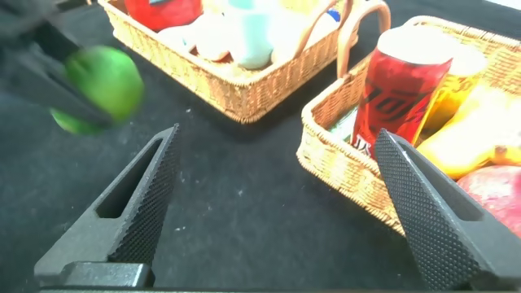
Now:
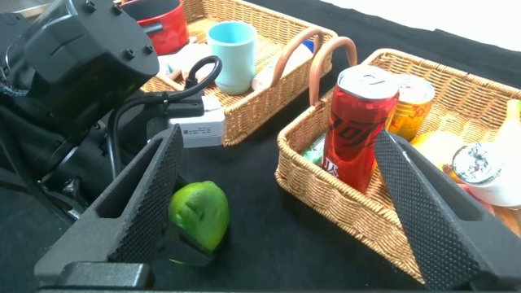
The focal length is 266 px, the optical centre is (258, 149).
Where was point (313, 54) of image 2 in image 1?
[340, 23]
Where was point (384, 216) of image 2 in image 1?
hidden
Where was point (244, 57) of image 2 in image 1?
[263, 28]
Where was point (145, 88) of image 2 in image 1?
[158, 61]
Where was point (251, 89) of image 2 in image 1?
[271, 63]
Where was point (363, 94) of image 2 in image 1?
[408, 58]
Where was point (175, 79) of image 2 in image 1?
[190, 52]
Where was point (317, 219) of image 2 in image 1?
[342, 202]
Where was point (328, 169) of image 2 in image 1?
[359, 148]
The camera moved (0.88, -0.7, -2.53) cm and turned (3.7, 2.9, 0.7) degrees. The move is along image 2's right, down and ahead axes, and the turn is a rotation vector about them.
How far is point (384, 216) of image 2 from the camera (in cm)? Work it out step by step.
Same point in image 1: hidden, so can't triangulate
Estimated depth: about 23.7 cm
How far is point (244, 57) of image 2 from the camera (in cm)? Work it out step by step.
Same point in image 1: (263, 28)
Lens distortion: small
With the camera's turn undone = (263, 28) rotated by (-3.7, -2.9, -0.7) degrees = (248, 48)
Parallax in y = 48 - 57 = -9 px, too small to triangulate
Estimated depth: about 40.6 cm
